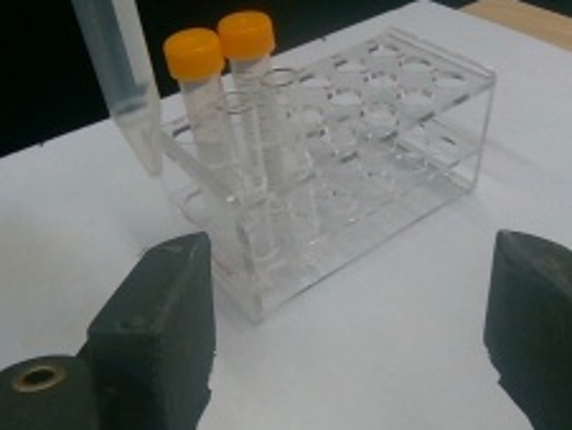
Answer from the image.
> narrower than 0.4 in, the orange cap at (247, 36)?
no
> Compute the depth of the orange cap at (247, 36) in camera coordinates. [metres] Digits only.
0.208
